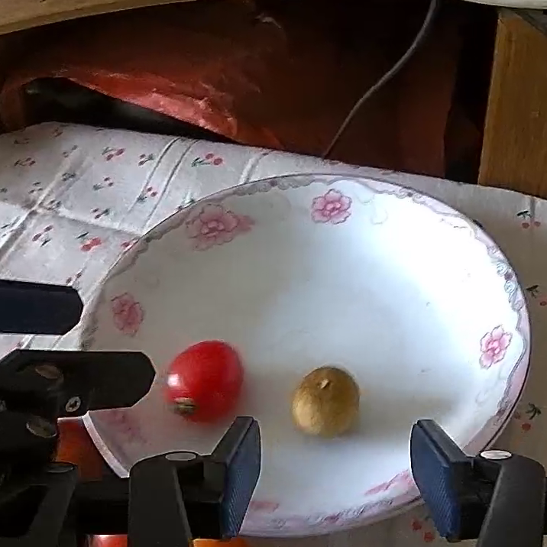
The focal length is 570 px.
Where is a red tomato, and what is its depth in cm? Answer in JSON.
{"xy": [205, 374], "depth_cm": 20.9}
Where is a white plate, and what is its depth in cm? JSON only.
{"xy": [357, 274], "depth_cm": 27.3}
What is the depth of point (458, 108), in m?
0.430
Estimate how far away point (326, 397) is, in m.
0.202
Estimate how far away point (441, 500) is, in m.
0.099
